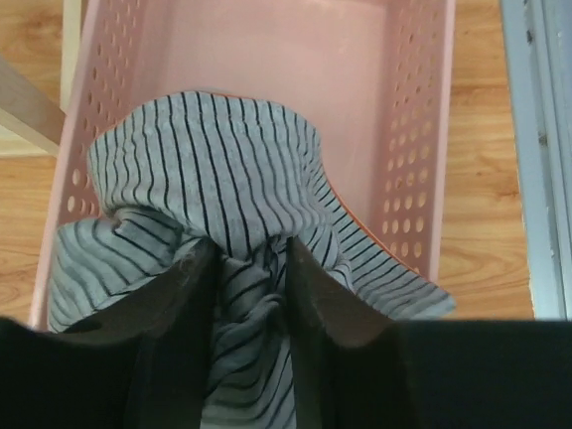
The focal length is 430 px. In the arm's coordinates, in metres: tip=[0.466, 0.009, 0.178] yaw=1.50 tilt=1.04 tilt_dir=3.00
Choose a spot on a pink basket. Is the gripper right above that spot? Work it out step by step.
Pink basket: pixel (315, 33)
Spot straight below the gripper: (252, 248)
Gap right in the picture ~ 0.058 m
Gap up in the picture ~ 0.173 m
Picture right, in the arm's axes = (cos(yaw), sin(yaw)) = (cos(1.50), sin(1.50)) = (0.071, 0.997)
Picture up, in the arm's axes = (-sin(yaw), cos(yaw)) = (-0.997, 0.071)
Move = gap right * picture right + gap up * picture up = 0.058 * (0.071, 0.997) + 0.173 * (-0.997, 0.071) = (-0.168, 0.070) m
Target = tip + move = (0.466, 0.009) + (-0.168, 0.070) = (0.298, 0.079) m
Length of the move = sqrt((-0.168)**2 + 0.070**2) = 0.182 m
Lined up (within 0.02 m)? 0.182 >= 0.02, so no
